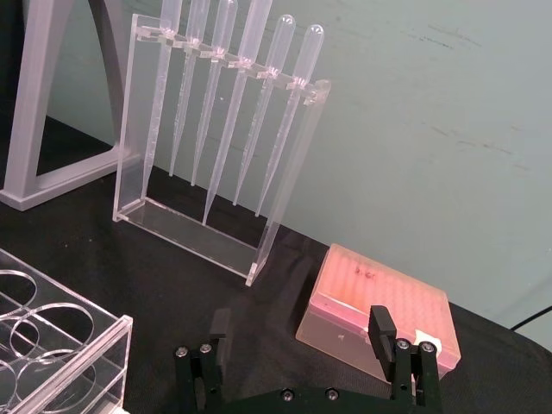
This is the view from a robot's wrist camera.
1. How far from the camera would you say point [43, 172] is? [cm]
39.1 centimetres.
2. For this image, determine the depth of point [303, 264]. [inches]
14.6 inches.
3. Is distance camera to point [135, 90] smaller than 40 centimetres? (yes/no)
Yes.
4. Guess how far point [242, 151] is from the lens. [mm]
739 millimetres.
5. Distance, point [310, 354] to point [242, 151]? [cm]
53.2 centimetres.
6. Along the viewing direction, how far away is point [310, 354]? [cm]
27.6 centimetres.
